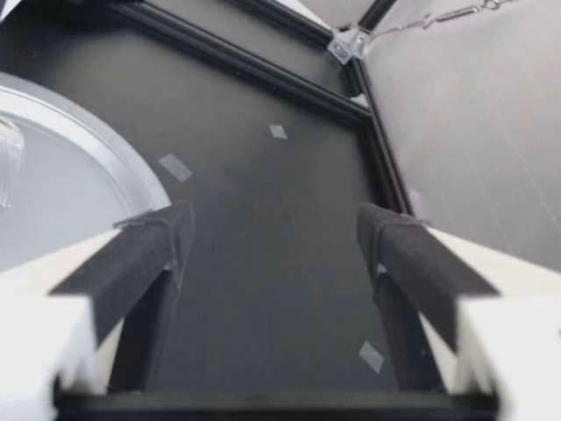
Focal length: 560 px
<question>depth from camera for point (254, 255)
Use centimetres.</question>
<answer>Its depth is about 47.7 centimetres.</answer>
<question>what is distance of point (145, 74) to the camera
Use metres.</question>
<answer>0.549 metres from the camera.</answer>
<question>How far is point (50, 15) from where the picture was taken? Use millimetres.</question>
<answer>Depth: 519 millimetres.</answer>
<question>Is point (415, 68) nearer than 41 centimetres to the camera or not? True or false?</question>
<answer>false</answer>
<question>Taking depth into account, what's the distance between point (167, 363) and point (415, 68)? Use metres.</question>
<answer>Looks like 0.552 metres.</answer>
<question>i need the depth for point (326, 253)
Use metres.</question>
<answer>0.537 metres.</answer>
